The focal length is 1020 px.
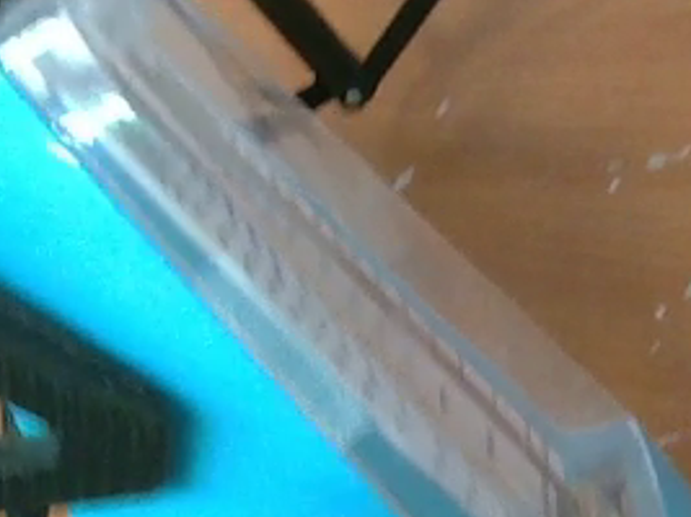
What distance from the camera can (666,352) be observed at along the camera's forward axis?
0.968 feet

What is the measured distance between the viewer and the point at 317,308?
14.6 centimetres

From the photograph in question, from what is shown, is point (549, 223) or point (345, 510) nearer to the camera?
point (345, 510)

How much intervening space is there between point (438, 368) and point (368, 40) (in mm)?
368

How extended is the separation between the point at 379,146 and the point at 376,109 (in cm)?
2.5

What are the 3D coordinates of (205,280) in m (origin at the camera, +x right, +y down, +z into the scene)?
(-0.019, 0.003, 0.143)

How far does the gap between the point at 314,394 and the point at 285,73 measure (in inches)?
15.87

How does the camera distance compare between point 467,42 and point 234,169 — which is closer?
point 234,169

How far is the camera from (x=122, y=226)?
141 mm

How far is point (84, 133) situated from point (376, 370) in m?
0.051

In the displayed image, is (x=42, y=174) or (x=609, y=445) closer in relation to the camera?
(x=42, y=174)

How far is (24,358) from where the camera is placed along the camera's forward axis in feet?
0.474

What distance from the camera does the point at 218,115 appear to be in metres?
0.155

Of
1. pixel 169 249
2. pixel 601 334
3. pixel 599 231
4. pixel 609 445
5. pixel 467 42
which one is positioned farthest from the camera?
pixel 467 42

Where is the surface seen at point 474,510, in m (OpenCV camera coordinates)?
(0.019, 0.036, 0.142)

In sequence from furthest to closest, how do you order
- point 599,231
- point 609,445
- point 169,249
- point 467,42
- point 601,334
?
point 467,42 → point 599,231 → point 601,334 → point 609,445 → point 169,249

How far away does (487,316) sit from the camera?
17.2 centimetres

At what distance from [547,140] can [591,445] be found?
0.765 ft

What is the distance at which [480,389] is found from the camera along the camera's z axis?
0.157m

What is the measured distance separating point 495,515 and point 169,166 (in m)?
0.067

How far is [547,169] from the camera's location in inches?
14.70

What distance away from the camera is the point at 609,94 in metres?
0.377

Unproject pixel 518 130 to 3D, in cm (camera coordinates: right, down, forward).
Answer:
(6.8, -5.0, 39.6)
